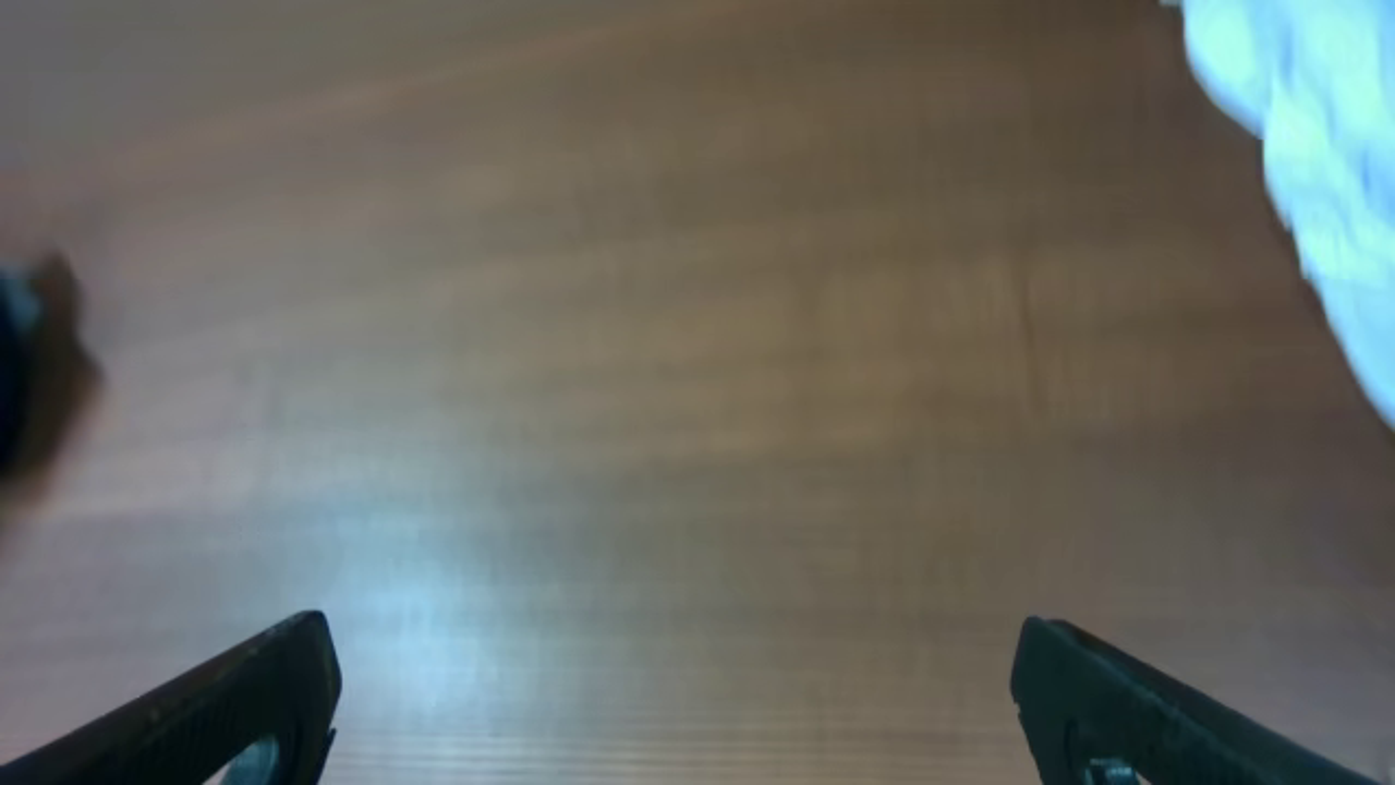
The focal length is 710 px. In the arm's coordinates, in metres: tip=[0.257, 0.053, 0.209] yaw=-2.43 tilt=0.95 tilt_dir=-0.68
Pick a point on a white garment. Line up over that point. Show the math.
White garment: pixel (1291, 55)
Going straight down, the gripper lands at: (818, 735)
Offset right in the image ≈ 0.260 m
Offset up in the image ≈ 0.304 m
Image right, in the arm's axes = (cos(yaw), sin(yaw)) = (cos(-2.43), sin(-2.43)) = (-0.757, -0.653)
Image up, in the arm's axes = (-sin(yaw), cos(yaw)) = (0.653, -0.757)
Move = offset right * image right + offset up * image up = 0.260 * (-0.757, -0.653) + 0.304 * (0.653, -0.757) = (0.002, -0.400) m
Goal = tip + move = (0.257, 0.053) + (0.002, -0.400) = (0.259, -0.347) m
Length of the move = sqrt(0.002^2 + (-0.400)^2) = 0.400 m
Lined up already (within 0.02 m)? 0.400 >= 0.02, so no
